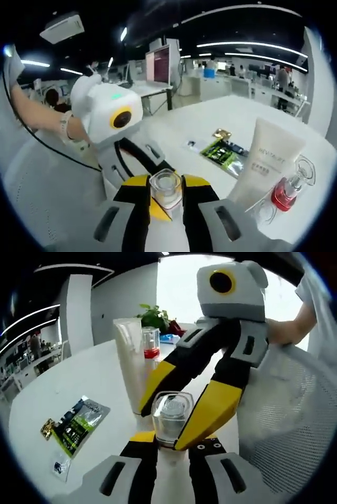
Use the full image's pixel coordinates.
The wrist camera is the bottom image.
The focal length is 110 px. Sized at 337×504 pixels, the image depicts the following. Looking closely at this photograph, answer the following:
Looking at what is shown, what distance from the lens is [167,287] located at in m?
1.860

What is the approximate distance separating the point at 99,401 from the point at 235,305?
13.18 inches

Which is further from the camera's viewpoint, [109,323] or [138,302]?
[109,323]

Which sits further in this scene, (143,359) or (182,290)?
(182,290)

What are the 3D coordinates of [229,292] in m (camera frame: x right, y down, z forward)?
(0.055, -0.081, 0.071)

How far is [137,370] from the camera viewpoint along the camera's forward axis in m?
0.149

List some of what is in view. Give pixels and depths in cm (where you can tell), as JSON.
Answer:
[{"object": "clear bottle", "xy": [151, 342]}, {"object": "small clear jar", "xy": [170, 422]}, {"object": "white bench", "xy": [78, 383], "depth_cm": 32.1}, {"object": "glossy foil sachet", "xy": [78, 425]}]

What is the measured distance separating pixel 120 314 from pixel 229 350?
10.213 feet

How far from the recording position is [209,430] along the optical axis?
5.2 centimetres

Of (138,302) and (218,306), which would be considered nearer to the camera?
(218,306)

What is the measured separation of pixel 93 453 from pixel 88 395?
0.196m

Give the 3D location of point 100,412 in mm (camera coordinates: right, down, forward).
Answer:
(-167, 82, 217)

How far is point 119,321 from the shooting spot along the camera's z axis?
10.7cm

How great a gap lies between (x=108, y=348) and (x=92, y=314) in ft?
10.031

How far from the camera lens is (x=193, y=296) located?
6.080 ft

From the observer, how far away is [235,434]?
6.71 inches

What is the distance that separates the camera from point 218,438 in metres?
0.169

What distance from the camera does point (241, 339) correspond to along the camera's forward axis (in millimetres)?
74
